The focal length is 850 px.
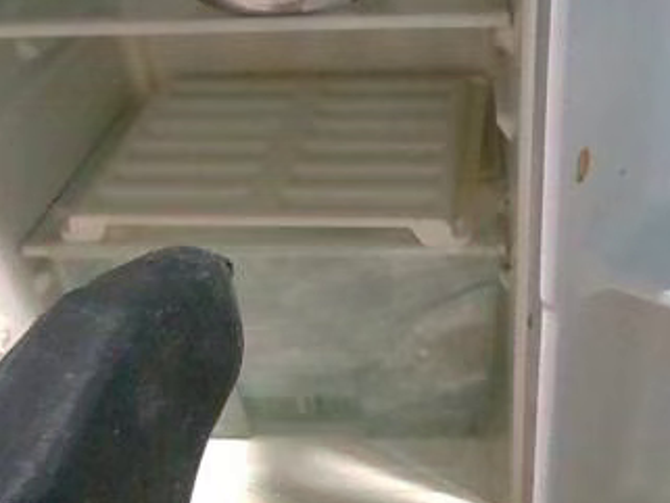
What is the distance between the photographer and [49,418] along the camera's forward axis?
0.216 feet

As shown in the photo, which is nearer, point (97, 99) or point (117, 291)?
point (117, 291)

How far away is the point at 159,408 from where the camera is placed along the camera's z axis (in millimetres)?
80

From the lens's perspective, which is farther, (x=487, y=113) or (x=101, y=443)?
(x=487, y=113)

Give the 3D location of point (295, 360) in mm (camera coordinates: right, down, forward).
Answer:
(-33, 94, 743)

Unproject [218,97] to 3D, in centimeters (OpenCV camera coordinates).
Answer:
(-11.0, -14.8, 83.2)

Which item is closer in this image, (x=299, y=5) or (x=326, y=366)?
(x=299, y=5)

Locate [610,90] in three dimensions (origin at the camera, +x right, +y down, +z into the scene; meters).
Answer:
(0.111, -0.065, 0.329)

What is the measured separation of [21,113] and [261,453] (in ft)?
1.16

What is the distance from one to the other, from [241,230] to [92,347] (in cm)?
60.0

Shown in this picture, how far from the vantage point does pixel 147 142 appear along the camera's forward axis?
77.1cm

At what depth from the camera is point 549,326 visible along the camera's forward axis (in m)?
0.39

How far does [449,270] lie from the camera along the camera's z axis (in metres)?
0.65

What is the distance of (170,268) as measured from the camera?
89 millimetres

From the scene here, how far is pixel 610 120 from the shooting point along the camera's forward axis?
1.106 ft

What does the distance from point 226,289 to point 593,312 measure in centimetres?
31.6

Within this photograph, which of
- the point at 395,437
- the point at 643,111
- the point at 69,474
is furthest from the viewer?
the point at 395,437

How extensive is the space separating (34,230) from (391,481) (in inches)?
14.28

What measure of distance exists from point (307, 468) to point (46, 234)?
298mm

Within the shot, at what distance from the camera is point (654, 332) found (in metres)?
0.38

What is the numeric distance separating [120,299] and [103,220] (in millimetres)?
620

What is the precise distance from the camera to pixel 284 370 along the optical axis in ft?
2.47

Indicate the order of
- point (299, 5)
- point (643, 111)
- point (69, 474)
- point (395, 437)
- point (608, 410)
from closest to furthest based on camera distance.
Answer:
point (69, 474), point (643, 111), point (608, 410), point (299, 5), point (395, 437)
